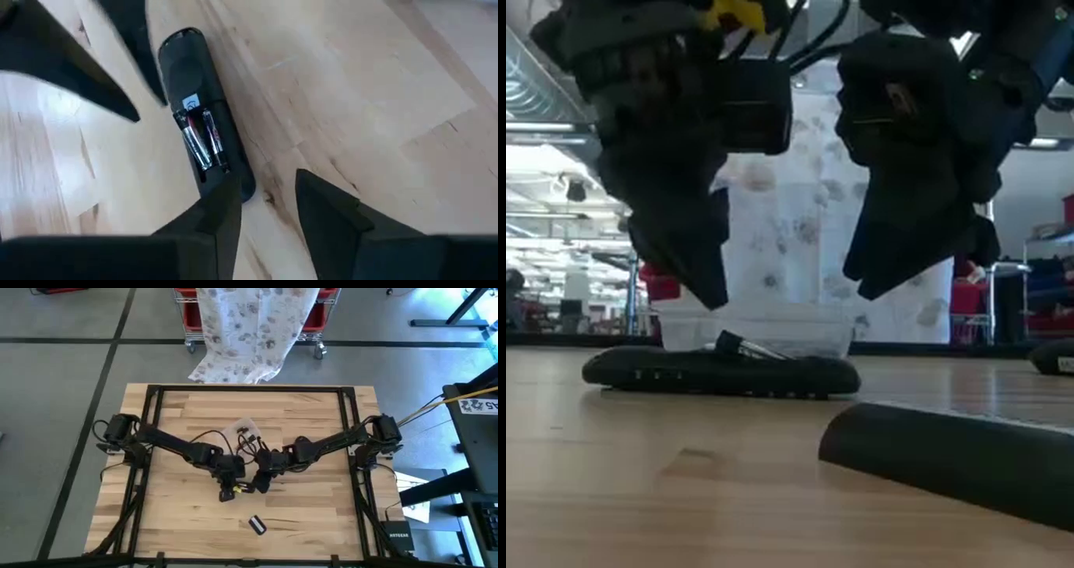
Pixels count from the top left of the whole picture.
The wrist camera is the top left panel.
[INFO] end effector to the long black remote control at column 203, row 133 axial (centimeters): 6
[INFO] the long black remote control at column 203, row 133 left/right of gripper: left
